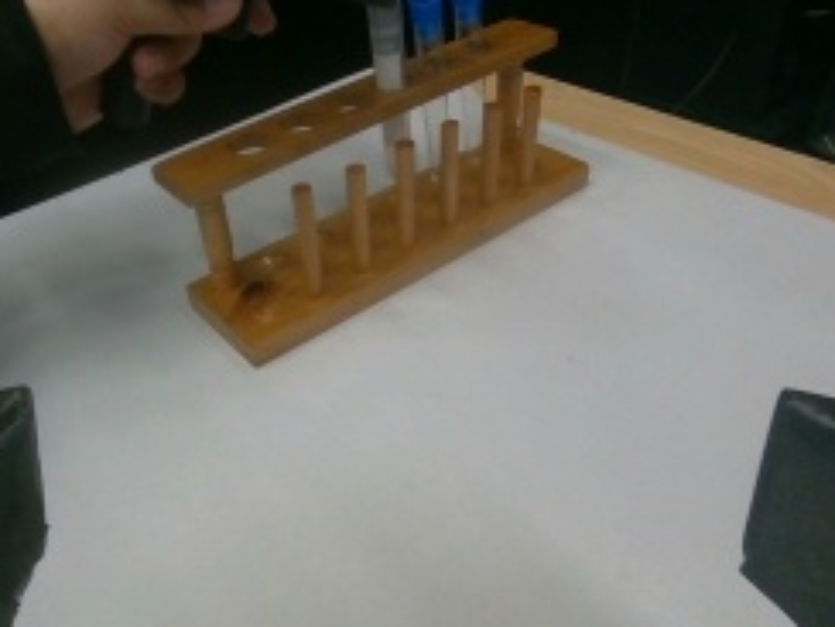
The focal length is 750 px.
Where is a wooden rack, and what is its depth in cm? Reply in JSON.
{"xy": [275, 296], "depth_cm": 37.7}
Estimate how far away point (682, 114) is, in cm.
146.8
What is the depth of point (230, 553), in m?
0.284
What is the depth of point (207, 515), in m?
0.299
